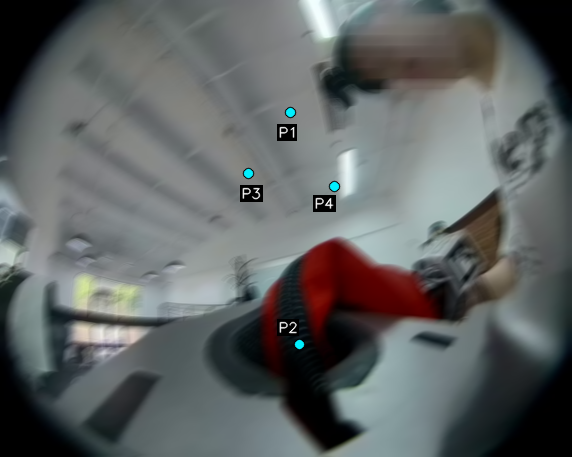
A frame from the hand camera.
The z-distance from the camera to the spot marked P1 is 1.7 metres.
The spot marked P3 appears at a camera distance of 2.9 metres.
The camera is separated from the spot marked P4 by 3.4 metres.
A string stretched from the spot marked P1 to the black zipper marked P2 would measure 2.5 metres.
